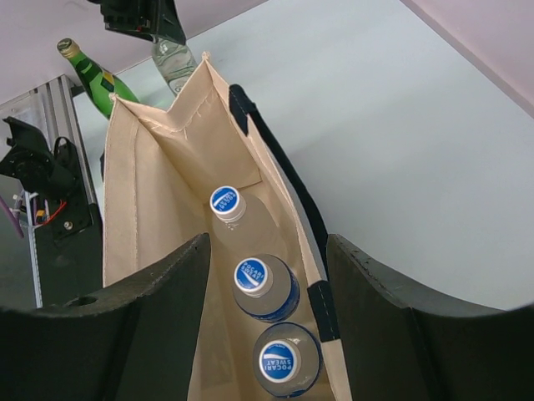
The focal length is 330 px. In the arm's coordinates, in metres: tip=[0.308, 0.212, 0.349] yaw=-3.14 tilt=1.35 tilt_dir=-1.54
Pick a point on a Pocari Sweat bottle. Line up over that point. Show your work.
Pocari Sweat bottle: at (265, 286)
Where the gripper would land: (298, 306)
Gap right in the picture ≈ -0.022 m
Gap up in the picture ≈ 0.007 m
Picture right, in the arm's axes = (cos(yaw), sin(yaw)) = (cos(-3.14), sin(-3.14)) = (-1.000, -0.002)
Picture up, in the arm's axes = (-sin(yaw), cos(yaw)) = (0.002, -1.000)
Move = gap right · picture right + gap up · picture up = -0.022 · (-1.000, -0.002) + 0.007 · (0.002, -1.000) = (0.022, -0.007) m
New position = tip + move = (0.308, 0.212) + (0.022, -0.007) = (0.330, 0.205) m
Length of the move = √(0.022² + (-0.007)²) = 0.023 m
Lined up to begin with (within 0.02 m)? 0.023 ≥ 0.02, so no
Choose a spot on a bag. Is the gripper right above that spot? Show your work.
Bag: at (168, 158)
Where the gripper would land: (298, 306)
Gap right in the picture ≈ -0.145 m
Gap up in the picture ≈ 0.166 m
Picture right, in the arm's axes = (cos(yaw), sin(yaw)) = (cos(-3.14), sin(-3.14)) = (-1.000, -0.002)
Picture up, in the arm's axes = (-sin(yaw), cos(yaw)) = (0.002, -1.000)
Move = gap right · picture right + gap up · picture up = -0.145 · (-1.000, -0.002) + 0.166 · (0.002, -1.000) = (0.145, -0.166) m
New position = tip + move = (0.308, 0.212) + (0.145, -0.166) = (0.453, 0.046) m
Length of the move = √(0.145² + (-0.166)²) = 0.220 m
Lined up (within 0.02 m)? 0.220 ≥ 0.02, so no
